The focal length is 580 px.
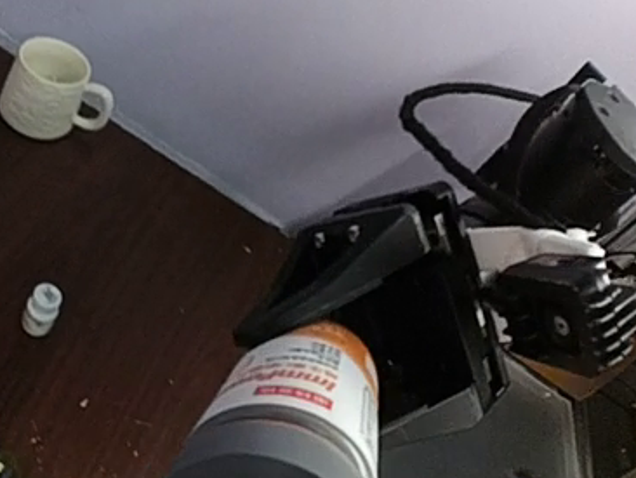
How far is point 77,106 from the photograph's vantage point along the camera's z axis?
63.5 centimetres

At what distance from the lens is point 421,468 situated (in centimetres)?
66.4

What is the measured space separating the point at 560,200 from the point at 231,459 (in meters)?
0.209

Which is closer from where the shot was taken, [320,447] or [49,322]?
[320,447]

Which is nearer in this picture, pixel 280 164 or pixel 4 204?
pixel 4 204

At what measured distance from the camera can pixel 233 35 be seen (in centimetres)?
70.4

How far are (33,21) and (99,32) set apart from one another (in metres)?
0.113

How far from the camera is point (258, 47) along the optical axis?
0.708 m

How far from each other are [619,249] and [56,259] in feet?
2.344

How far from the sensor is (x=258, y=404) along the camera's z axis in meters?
0.135

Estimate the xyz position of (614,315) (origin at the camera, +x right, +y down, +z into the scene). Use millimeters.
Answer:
(93, 24, 168)

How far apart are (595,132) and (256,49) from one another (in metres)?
0.545

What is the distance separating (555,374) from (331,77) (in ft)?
2.010

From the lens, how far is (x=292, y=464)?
0.112 metres

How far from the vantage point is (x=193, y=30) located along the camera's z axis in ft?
2.318

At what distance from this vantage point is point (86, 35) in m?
0.733

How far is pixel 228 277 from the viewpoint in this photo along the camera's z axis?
2.239 ft

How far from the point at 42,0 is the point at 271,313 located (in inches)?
28.39

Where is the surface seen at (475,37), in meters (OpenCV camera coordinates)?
(0.191, -0.235, 0.653)

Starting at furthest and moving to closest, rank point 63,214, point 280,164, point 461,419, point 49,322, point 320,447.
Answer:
point 280,164, point 63,214, point 49,322, point 461,419, point 320,447

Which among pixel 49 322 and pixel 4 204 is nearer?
pixel 49 322

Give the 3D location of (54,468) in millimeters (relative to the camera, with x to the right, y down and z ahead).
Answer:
(-213, 193, 426)

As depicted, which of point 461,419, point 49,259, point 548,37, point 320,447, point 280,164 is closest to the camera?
point 320,447
